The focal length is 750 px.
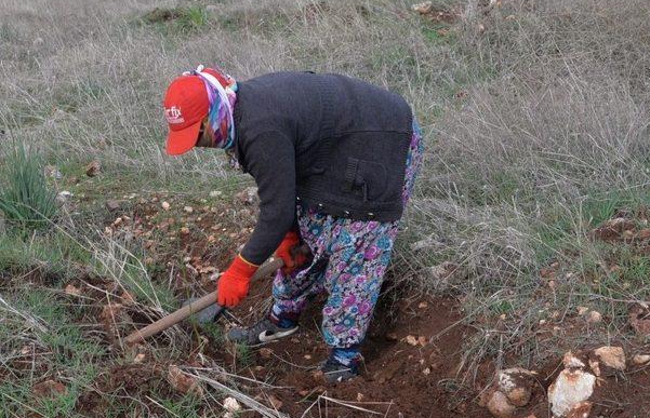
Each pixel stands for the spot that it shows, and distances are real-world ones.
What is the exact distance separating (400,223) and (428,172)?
557 mm

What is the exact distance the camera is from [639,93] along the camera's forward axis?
4053mm

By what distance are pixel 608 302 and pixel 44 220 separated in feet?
7.73

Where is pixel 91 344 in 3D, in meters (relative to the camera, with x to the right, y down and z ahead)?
(-0.80, 0.46, 2.56)

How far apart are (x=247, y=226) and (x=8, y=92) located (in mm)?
2866

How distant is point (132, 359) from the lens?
244cm

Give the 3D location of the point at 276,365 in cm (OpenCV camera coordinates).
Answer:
(-19, 61, 291)

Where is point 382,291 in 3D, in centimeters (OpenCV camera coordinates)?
(24, 34, 310)

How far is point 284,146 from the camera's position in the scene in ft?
7.39

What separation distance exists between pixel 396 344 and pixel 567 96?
67.2 inches

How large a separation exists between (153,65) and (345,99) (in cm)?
346

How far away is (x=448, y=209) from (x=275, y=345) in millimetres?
936

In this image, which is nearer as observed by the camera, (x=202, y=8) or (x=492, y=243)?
(x=492, y=243)

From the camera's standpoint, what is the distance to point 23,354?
2430mm

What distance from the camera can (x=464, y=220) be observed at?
3.11 m

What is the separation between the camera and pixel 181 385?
2318 mm

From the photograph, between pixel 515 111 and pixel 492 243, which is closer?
pixel 492 243

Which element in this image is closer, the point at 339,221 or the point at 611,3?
the point at 339,221

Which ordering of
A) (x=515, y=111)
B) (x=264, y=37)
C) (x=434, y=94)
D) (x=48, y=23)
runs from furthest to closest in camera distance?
1. (x=48, y=23)
2. (x=264, y=37)
3. (x=434, y=94)
4. (x=515, y=111)

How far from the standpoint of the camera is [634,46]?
4379mm

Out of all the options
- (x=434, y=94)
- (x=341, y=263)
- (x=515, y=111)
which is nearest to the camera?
(x=341, y=263)

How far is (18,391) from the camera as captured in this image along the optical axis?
230 cm

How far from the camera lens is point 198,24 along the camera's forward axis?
285 inches
